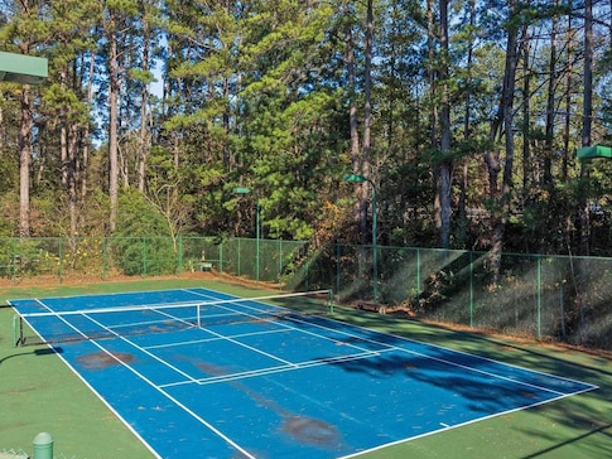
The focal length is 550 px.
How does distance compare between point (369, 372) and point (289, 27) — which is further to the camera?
point (289, 27)

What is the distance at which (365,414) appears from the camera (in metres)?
9.43

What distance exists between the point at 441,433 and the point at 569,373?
210 inches

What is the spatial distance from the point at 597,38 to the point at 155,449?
82.4ft

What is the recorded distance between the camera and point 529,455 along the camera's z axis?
26.1 feet

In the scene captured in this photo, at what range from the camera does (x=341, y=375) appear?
11.8 meters

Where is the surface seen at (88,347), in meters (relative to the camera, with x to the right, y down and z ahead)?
(-5.58, 3.03, 13.91)

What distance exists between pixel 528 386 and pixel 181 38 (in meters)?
31.8

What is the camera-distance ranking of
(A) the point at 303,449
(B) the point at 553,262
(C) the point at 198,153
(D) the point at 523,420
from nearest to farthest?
(A) the point at 303,449, (D) the point at 523,420, (B) the point at 553,262, (C) the point at 198,153

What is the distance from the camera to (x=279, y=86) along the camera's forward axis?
2987cm

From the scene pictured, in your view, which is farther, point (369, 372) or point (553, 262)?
point (553, 262)

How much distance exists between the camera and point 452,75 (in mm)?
21630

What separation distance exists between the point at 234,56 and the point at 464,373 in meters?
24.4

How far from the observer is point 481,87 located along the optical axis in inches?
772

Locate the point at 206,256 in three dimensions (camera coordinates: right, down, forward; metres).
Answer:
(-5.78, 1.57, 31.75)

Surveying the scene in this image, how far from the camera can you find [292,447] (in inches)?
312

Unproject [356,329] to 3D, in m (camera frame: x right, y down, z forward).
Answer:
(1.52, 3.05, 16.98)

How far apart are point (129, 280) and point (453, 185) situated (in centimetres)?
1791

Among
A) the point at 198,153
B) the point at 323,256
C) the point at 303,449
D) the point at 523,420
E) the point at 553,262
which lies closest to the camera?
the point at 303,449

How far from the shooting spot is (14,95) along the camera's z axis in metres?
30.6

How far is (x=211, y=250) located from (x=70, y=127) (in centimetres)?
1823

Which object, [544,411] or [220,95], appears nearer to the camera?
[544,411]

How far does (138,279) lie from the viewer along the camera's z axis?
95.3 feet
